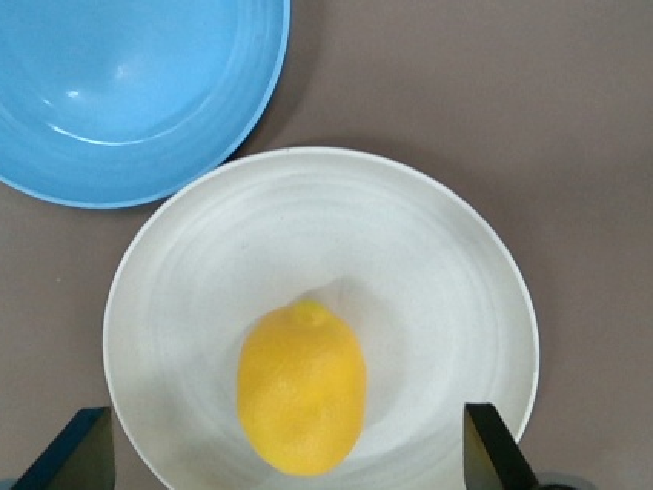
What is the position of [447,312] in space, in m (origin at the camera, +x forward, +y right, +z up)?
(0.310, 0.062, -0.034)

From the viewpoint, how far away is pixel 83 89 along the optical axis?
30.0 cm

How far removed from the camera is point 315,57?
0.29 m

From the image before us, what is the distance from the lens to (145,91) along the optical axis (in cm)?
29.8

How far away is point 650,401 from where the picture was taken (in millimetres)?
328

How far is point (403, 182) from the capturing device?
0.919 ft

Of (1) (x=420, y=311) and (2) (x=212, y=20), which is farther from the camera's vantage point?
(1) (x=420, y=311)

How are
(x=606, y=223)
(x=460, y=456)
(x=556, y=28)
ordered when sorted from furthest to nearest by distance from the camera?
1. (x=460, y=456)
2. (x=606, y=223)
3. (x=556, y=28)

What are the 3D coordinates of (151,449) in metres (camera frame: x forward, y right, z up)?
(0.326, -0.094, -0.109)

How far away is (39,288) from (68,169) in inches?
3.17

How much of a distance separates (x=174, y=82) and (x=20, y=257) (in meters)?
0.14

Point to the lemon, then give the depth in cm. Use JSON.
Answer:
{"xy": [301, 386], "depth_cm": 26.8}

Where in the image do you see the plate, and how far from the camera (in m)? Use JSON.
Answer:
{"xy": [447, 274], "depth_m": 0.300}

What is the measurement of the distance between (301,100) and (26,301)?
197mm

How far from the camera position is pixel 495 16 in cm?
28.0

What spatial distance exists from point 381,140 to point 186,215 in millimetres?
105

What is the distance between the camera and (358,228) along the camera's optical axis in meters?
0.30

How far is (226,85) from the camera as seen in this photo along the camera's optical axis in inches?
11.40
